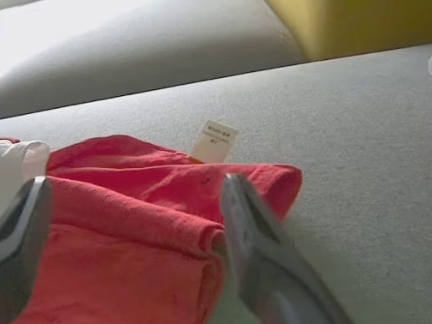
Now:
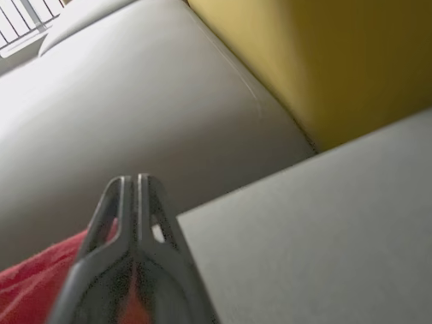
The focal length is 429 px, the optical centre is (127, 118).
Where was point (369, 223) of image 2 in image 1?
[347, 85]
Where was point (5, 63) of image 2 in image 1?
out of view
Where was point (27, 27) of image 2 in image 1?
out of view
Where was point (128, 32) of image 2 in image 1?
out of view
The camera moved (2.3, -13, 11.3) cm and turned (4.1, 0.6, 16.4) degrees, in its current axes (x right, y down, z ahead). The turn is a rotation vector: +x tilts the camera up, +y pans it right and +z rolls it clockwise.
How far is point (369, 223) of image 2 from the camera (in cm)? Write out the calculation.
Match in image 1: (347, 85)
Lens distortion: small
Corrected for the turn = (347, 85) rotated by (-4.1, -0.6, -16.4) degrees = (326, 56)
Shift in y = 56 − 223 = -167 px
Pixels from centre = 56 − 118 = -62 px
Depth = (focal length × move down − pixels from centre × move ahead) ÷ shift = (429 × (-13) − (-62) × 11.3) ÷ (-167) = (-5577 − (-700.6)) ÷ (-167) = -4876.4 ÷ (-167) = 29.2 cm
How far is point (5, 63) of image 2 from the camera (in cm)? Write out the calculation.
Match in image 1: out of view, so can't triangulate
Depth by eye ≈ 389.2 cm
